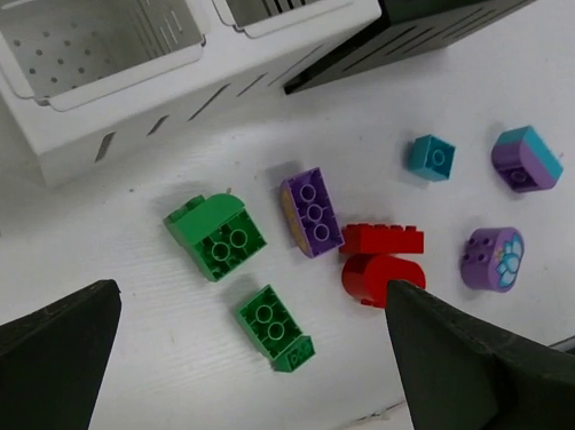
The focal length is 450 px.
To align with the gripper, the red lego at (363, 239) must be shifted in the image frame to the left.
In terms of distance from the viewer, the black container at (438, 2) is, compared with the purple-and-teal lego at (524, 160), closer.
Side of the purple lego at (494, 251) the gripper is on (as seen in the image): left
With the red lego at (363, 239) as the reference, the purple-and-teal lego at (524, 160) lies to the right in the picture.
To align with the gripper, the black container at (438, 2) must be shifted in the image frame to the left.
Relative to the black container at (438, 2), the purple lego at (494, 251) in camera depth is farther.
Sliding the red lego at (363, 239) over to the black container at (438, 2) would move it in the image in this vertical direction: up.
